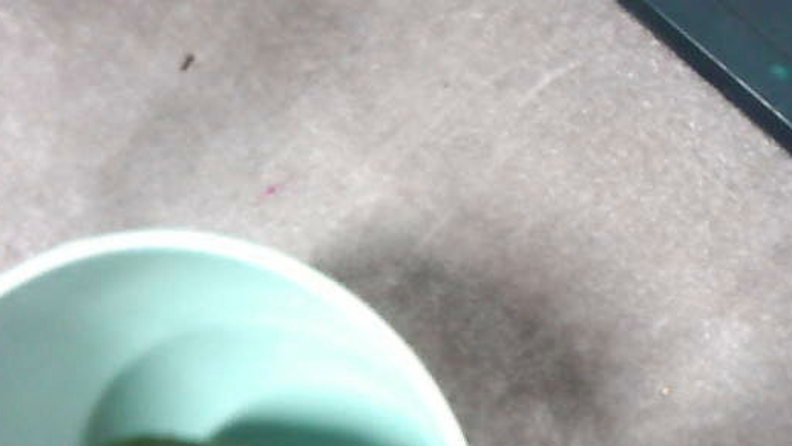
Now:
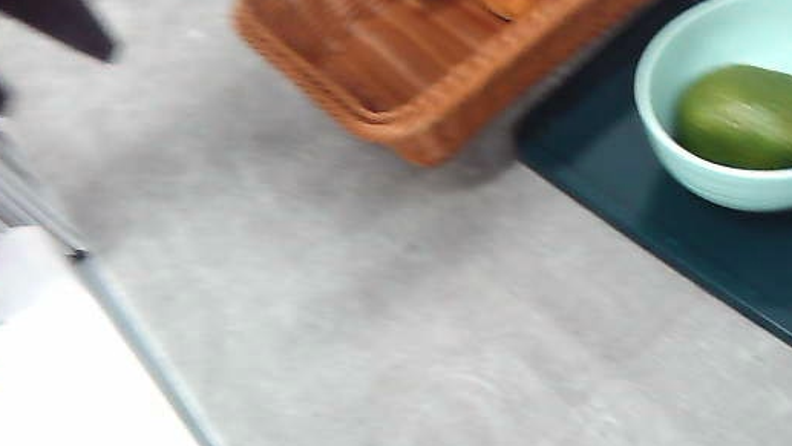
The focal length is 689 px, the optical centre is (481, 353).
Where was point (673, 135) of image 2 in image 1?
out of view
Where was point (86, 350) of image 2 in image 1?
out of view
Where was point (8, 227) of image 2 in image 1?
out of view
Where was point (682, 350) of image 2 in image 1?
[756, 343]
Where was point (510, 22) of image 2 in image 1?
out of view
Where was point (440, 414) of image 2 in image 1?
out of view
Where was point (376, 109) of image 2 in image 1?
out of view
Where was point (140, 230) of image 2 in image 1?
out of view
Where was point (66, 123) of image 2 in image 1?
out of view
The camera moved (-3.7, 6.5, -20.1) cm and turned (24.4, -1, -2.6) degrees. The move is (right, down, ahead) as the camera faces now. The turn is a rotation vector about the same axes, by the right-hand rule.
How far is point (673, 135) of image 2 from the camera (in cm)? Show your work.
In image 1: out of view, so can't triangulate
Depth by eye ≈ 35.9 cm
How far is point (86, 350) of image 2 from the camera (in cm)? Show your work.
In image 1: out of view, so can't triangulate
Depth by eye ≈ 42.4 cm
